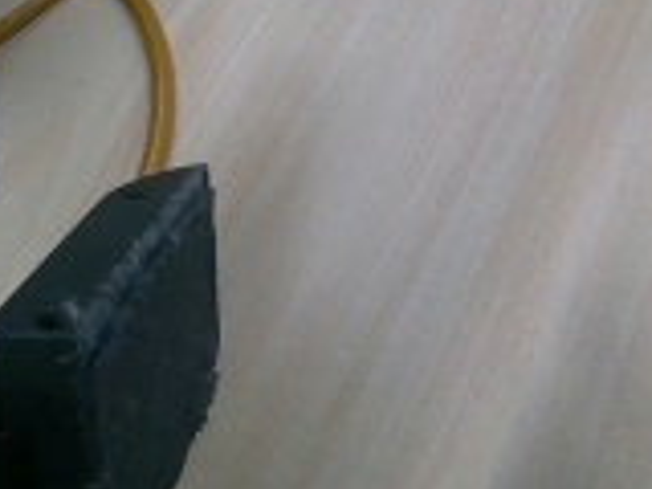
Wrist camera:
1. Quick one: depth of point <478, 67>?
About 19.0 cm.
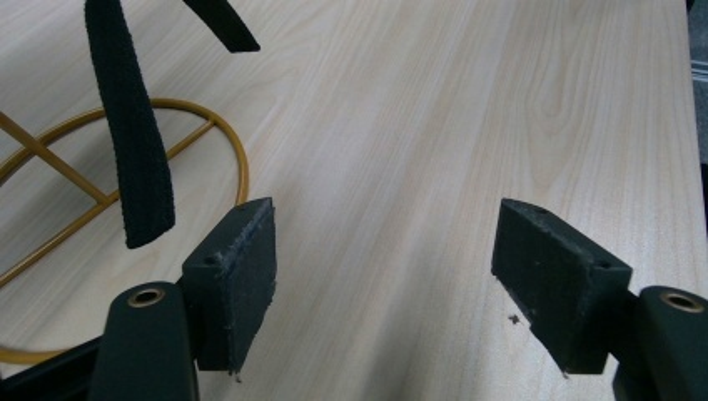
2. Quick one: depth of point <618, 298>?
About 6.8 cm.
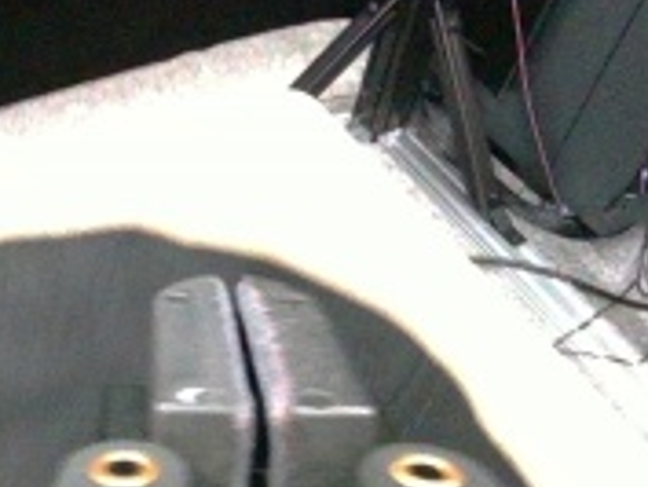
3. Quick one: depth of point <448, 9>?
About 146.3 cm.
